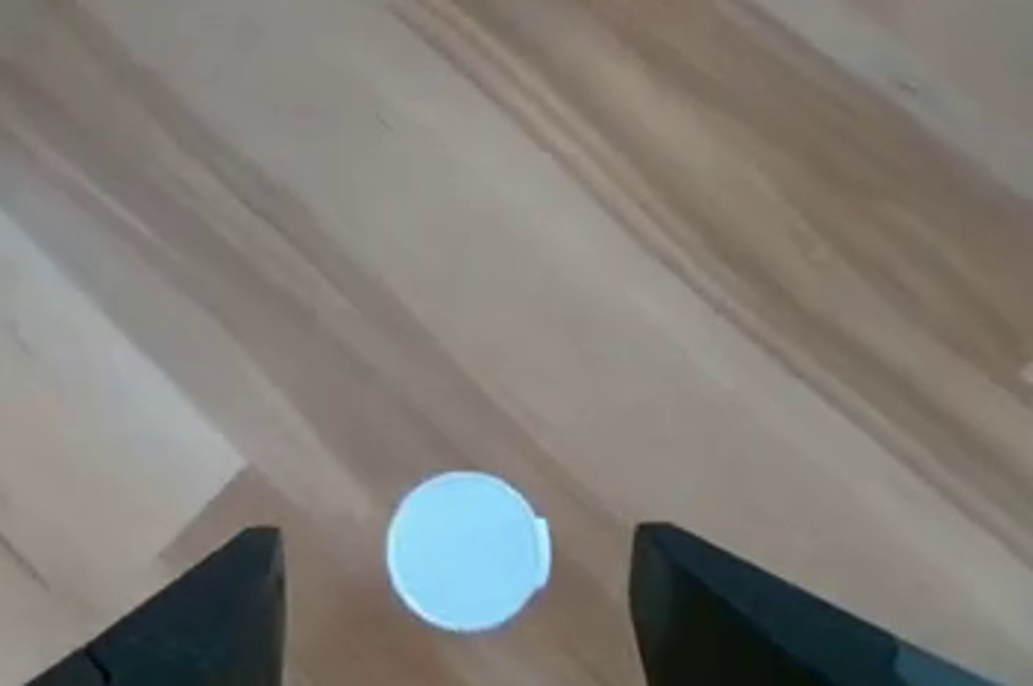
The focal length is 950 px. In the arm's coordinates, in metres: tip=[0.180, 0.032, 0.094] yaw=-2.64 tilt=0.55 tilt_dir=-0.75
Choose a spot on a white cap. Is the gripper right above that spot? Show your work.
White cap: at (465, 543)
Spot straight below the gripper: (503, 558)
Error right in the image ≈ -0.005 m
Error up in the image ≈ 0.003 m
Image right, in the arm's axes = (cos(yaw), sin(yaw)) = (cos(-2.64), sin(-2.64)) = (-0.877, -0.481)
Image up, in the arm's axes = (-sin(yaw), cos(yaw)) = (0.481, -0.877)
Move = error right × image right + error up × image up = -0.005 × (-0.877, -0.481) + 0.003 × (0.481, -0.877) = (0.006, 0.000) m
New position = tip + move = (0.180, 0.032) + (0.006, 0.000) = (0.186, 0.032) m
Length of the move = √(0.006² + 0.000²) = 0.006 m
Lined up (within 0.02 m)? 0.006 < 0.02, so yes
